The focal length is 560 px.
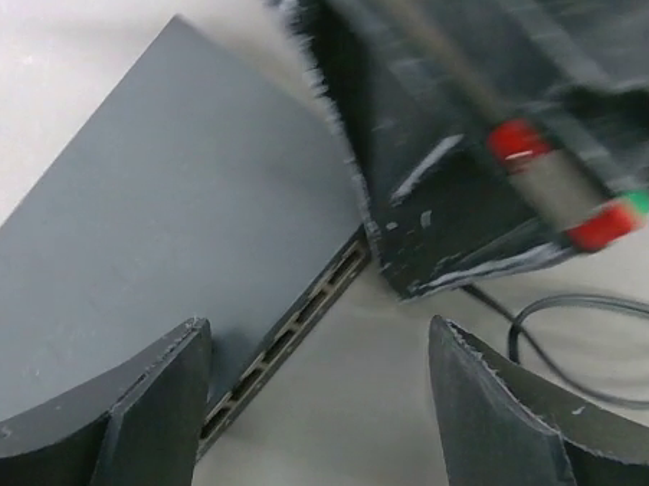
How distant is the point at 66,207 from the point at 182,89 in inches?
2.05

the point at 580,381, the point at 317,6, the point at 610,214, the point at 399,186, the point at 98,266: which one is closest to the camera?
the point at 610,214

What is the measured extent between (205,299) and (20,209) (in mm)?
78

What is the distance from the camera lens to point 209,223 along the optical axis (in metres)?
0.159

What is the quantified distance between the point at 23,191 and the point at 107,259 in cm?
7.7

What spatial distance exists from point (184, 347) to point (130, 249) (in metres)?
0.055

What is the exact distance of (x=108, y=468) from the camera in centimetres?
7.9

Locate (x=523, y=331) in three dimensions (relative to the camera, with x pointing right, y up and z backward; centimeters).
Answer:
(5.3, -2.4, -14.9)

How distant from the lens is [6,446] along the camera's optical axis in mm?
67

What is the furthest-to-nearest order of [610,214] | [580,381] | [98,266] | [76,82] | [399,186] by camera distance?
[76,82] → [98,266] → [580,381] → [399,186] → [610,214]

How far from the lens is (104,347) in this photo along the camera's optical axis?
0.160 meters

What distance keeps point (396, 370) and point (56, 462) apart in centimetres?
10.7

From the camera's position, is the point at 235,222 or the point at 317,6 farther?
the point at 235,222

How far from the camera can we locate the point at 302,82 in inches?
7.50

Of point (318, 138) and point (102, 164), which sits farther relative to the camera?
point (102, 164)

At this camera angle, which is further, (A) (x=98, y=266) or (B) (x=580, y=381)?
(A) (x=98, y=266)

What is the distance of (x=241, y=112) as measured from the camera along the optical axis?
16.5 centimetres

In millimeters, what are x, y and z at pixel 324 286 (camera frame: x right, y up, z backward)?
(0, -12, -155)

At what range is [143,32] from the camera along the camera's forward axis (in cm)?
21.9

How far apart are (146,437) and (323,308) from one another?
0.075 m

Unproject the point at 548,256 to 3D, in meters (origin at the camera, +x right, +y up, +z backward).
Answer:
(0.033, -0.002, -0.083)

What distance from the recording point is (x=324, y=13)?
0.323 feet

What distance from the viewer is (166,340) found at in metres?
0.126
